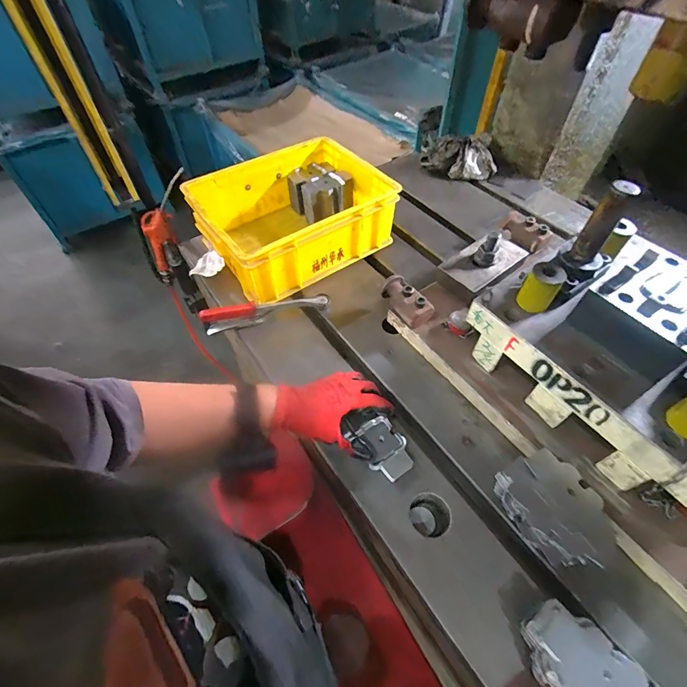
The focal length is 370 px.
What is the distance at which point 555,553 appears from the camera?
0.413m

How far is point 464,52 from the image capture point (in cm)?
152.2

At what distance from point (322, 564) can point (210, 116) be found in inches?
105.40

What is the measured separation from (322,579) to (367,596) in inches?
2.55

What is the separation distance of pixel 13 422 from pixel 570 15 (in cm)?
51.9

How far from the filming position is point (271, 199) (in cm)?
83.1

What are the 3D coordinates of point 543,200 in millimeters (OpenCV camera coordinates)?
(517, -368, 959)

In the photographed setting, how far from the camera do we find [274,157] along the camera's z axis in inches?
30.47

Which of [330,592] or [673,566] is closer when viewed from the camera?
[673,566]

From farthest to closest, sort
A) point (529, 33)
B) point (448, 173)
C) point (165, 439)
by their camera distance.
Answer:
point (448, 173) → point (165, 439) → point (529, 33)

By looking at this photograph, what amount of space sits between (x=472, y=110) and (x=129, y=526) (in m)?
1.877

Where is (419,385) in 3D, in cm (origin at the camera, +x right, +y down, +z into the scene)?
(12.2, 6.7, 59.6)

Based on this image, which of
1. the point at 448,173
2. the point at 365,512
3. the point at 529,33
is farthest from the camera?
the point at 448,173

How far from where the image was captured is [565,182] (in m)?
1.105

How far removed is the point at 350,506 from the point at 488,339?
301 millimetres

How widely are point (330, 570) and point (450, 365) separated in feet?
1.128

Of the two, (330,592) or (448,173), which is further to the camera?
(448,173)

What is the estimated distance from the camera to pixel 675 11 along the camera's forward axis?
24.5 cm

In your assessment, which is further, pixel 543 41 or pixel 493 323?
pixel 493 323

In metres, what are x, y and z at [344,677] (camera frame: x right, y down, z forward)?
(0.001, 0.391, 0.435)

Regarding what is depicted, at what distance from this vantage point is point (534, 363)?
1.565ft

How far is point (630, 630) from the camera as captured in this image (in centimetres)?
40.2

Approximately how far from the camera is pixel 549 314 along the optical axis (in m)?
0.500
